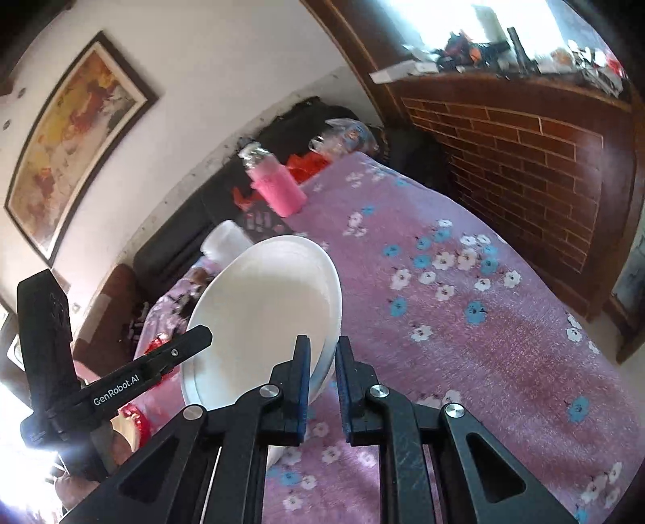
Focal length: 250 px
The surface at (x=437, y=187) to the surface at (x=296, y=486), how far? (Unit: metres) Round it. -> around 1.19 m
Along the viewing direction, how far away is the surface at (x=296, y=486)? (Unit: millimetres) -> around 188 mm
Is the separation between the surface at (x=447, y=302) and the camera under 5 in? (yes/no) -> no
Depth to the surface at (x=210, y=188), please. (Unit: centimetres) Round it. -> around 134 cm
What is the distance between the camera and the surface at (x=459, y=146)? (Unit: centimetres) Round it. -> around 77 cm
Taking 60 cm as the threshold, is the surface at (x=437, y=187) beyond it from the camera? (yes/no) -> yes
